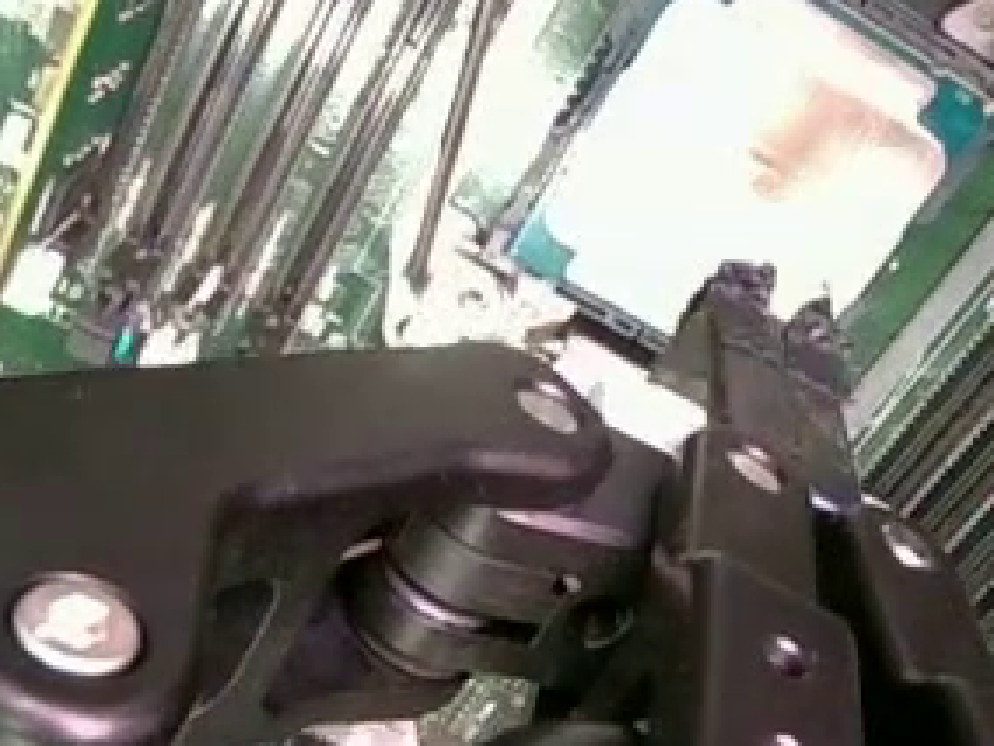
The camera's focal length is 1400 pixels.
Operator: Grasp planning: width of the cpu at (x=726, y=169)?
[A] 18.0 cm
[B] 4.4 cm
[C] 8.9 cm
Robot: B
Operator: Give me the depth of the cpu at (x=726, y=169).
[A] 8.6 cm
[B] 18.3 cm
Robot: B
